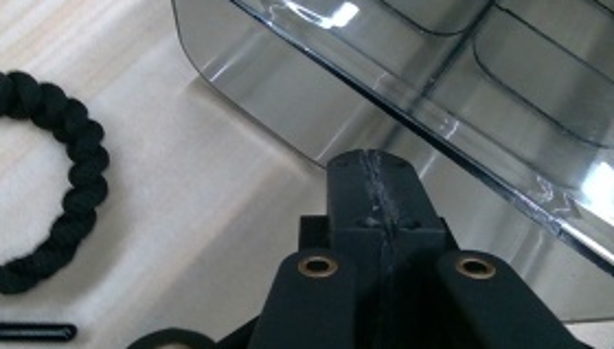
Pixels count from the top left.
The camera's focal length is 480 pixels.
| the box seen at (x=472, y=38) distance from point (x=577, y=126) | 4.4 centimetres |
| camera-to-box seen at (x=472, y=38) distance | 15.7 centimetres |
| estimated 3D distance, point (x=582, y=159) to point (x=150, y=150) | 12.8 centimetres |
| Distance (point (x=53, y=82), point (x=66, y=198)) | 4.1 centimetres |
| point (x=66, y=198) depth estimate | 10.9 centimetres |
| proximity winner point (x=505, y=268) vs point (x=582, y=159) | point (x=505, y=268) |
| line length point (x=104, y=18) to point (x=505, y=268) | 12.9 centimetres |
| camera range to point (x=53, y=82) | 13.2 centimetres |
